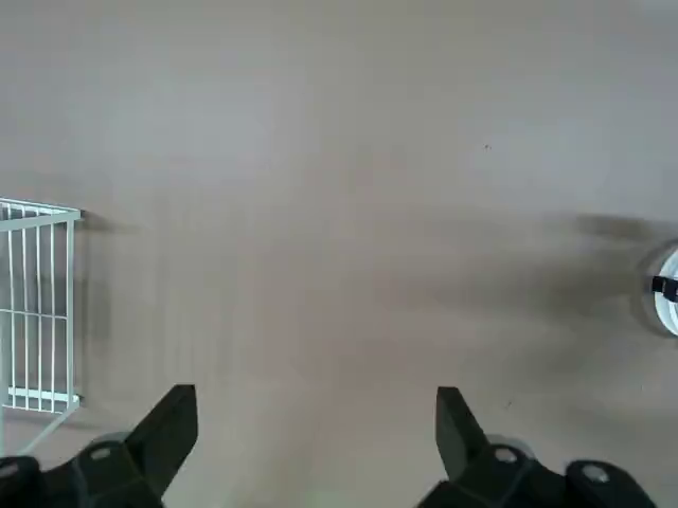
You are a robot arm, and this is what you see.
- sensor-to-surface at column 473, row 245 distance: 23.4 in
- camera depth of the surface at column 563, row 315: 24.2 in
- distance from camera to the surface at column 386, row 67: 21.6 in
